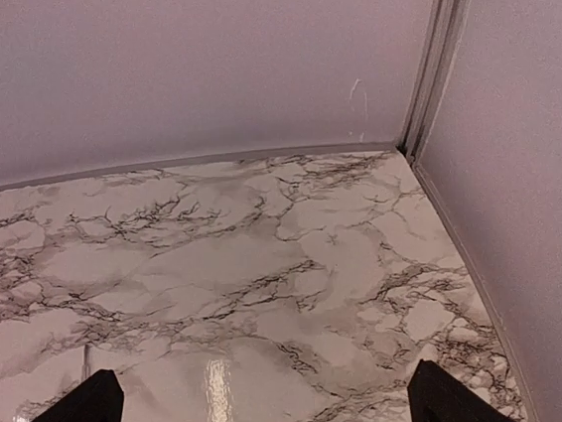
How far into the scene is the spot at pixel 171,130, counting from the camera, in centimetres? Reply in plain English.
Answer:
Measured from the camera, the spot at pixel 171,130 is 44.4 centimetres away.
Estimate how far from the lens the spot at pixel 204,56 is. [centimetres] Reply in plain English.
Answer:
The depth of the spot at pixel 204,56 is 37.9 centimetres.
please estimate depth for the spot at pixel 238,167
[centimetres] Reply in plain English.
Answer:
Relative to the camera, the spot at pixel 238,167 sits at a depth of 45.0 centimetres.
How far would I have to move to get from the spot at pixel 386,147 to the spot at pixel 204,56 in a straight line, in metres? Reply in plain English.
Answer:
The spot at pixel 386,147 and the spot at pixel 204,56 are 0.298 metres apart.
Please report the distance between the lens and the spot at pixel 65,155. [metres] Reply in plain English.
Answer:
The spot at pixel 65,155 lies at roughly 0.429 metres from the camera.
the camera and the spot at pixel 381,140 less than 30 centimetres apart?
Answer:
no
